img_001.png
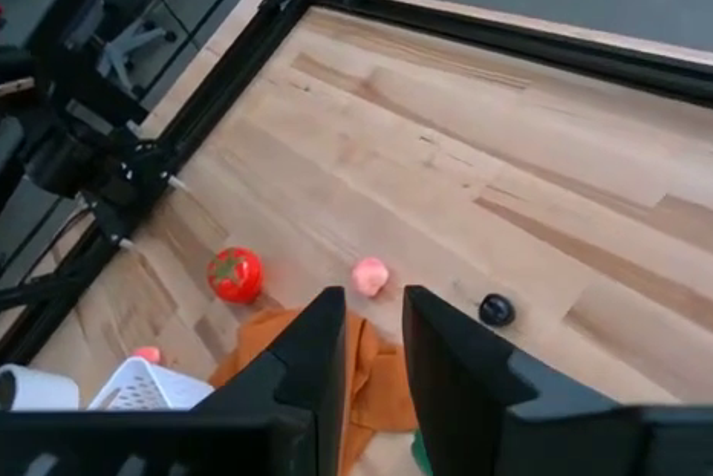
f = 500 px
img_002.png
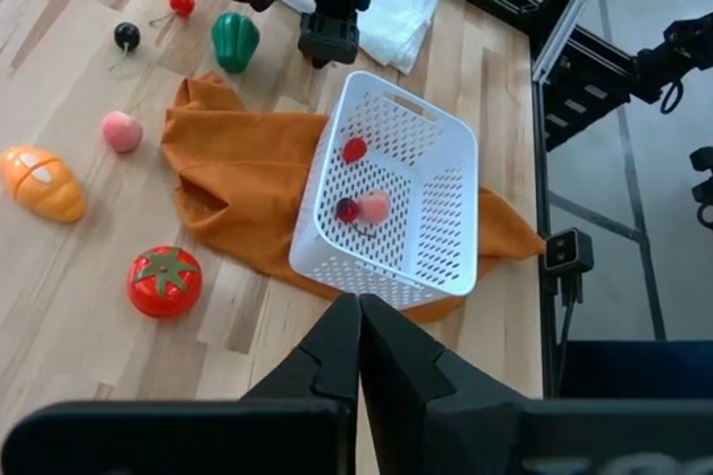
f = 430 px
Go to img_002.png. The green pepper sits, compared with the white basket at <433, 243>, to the left in the photo.
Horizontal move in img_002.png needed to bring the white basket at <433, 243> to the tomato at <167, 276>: left.
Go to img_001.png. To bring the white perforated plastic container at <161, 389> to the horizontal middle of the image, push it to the right.
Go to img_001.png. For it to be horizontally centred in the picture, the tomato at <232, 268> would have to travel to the right.
